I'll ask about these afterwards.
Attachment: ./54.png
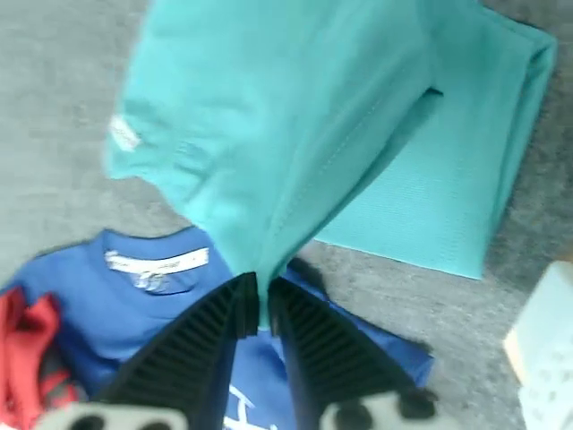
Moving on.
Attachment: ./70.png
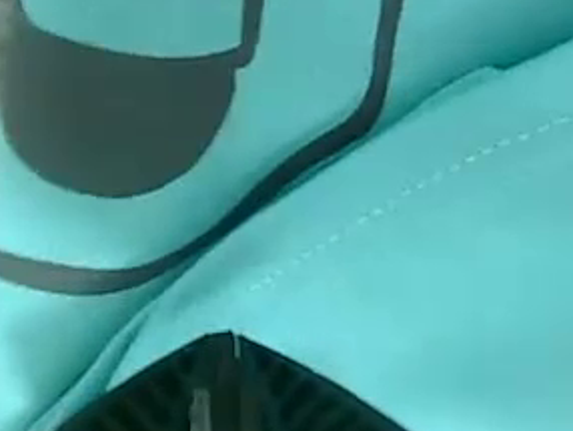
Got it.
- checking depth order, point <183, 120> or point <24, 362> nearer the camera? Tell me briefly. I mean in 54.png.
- Of point <183, 120> and point <24, 362>, the lower depth value goes to point <183, 120>.
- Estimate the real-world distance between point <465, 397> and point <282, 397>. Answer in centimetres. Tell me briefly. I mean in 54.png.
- The Euclidean distance from point <465, 397> to point <282, 397> measures 10.8 cm.
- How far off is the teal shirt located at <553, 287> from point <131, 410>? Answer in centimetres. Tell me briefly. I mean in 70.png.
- As the crow flies, point <131, 410> to the teal shirt located at <553, 287> is 7.0 cm.
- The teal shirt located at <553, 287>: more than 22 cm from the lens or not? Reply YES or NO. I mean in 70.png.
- NO.
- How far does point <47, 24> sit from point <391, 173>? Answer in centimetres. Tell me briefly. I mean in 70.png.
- The estimated distance from point <47, 24> to point <391, 173> is 5.6 cm.
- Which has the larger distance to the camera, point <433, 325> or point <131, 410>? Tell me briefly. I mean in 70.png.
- Looking at point <433, 325> and point <131, 410>, the one further back is point <433, 325>.
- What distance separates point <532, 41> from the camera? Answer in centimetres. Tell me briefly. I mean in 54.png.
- From where the picture was taken, point <532, 41> is about 17.9 cm away.
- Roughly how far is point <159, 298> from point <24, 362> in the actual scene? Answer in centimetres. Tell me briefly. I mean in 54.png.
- The direct distance between point <159, 298> and point <24, 362> works out to 11.6 cm.
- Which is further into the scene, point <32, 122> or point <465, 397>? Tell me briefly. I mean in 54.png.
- Between point <32, 122> and point <465, 397>, the object deeper in the scene is point <32, 122>.
